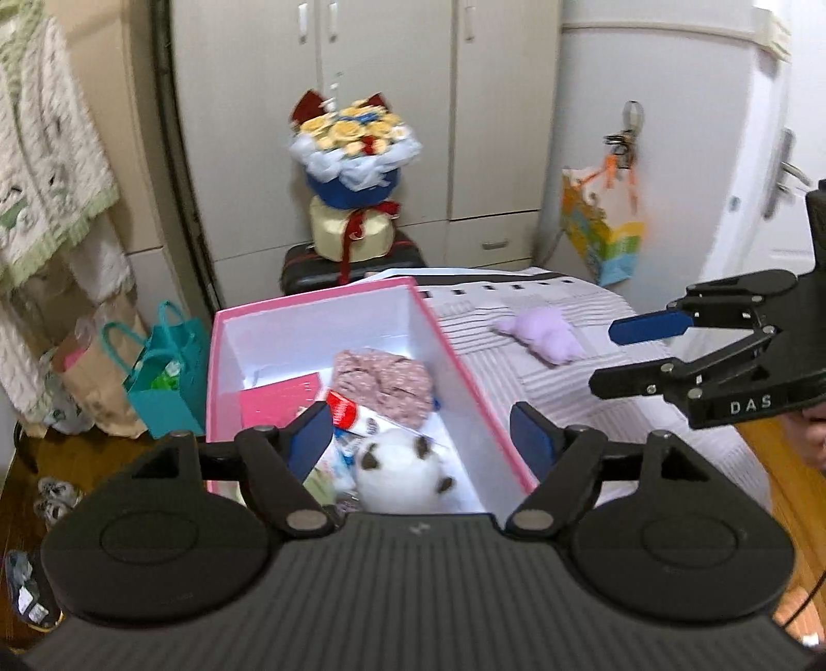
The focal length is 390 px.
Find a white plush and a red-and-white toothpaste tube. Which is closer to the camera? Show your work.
White plush: pixel (397, 474), depth ≈ 27.2 cm
Red-and-white toothpaste tube: pixel (343, 410), depth ≈ 33.6 cm
Depths: 27.2 < 33.6
Closer to the camera: white plush
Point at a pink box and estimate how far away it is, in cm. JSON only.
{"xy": [438, 339], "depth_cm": 34.5}
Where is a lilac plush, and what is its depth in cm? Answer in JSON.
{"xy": [542, 336], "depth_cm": 45.6}
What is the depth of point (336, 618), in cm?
3.7
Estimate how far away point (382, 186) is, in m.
0.766
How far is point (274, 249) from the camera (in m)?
1.004
